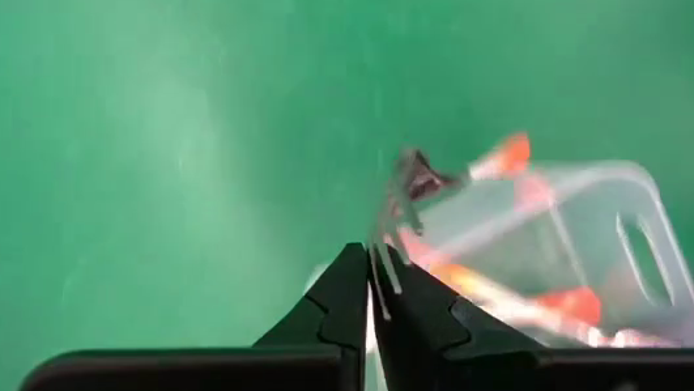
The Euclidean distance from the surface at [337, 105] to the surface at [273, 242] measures nine centimetres.
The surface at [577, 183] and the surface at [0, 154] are thirty-six centimetres apart.
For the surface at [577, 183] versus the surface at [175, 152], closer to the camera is the surface at [175, 152].
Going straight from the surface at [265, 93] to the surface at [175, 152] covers six centimetres.
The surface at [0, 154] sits twenty-three centimetres from the camera.
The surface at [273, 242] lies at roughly twenty-six centimetres from the camera.
